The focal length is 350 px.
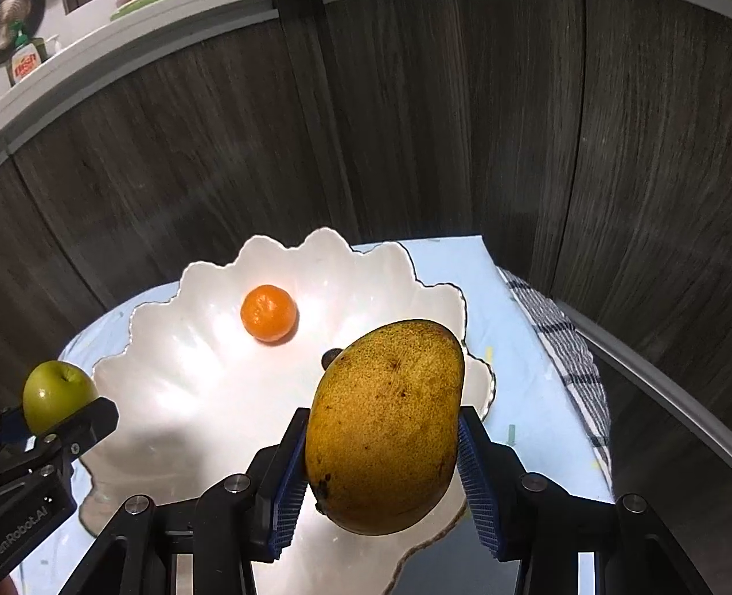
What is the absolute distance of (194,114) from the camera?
38.3cm

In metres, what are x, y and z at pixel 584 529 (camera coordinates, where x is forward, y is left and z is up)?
(0.056, -0.050, -0.053)

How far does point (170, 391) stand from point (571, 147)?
1.268 ft

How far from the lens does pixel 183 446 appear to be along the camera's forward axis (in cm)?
23.1

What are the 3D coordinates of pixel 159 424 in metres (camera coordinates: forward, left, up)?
(0.239, 0.170, -0.099)

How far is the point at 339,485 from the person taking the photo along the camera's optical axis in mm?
86

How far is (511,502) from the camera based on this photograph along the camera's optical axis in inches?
2.65

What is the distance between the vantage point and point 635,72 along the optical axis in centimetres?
14.7

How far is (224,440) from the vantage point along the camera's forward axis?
0.764ft

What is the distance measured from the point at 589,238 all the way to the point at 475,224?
5.68 inches

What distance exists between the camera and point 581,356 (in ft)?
0.765

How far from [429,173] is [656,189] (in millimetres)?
267

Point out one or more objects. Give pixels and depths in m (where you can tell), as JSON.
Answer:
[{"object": "apple", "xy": [58, 395]}, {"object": "checked towel", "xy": [568, 352], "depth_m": 0.238}, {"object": "yellow mango", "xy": [386, 424], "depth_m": 0.092}]

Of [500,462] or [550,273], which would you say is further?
[550,273]

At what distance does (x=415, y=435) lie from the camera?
3.59 inches

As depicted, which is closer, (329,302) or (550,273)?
(329,302)

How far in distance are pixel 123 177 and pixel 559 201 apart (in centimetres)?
50.2
